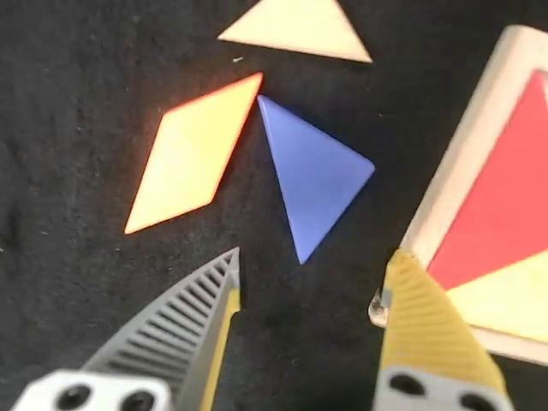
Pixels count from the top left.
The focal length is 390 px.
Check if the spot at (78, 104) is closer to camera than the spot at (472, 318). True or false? true
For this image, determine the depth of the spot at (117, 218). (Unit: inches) approx. 6.0 inches
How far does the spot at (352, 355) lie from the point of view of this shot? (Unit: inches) approx. 7.2 inches
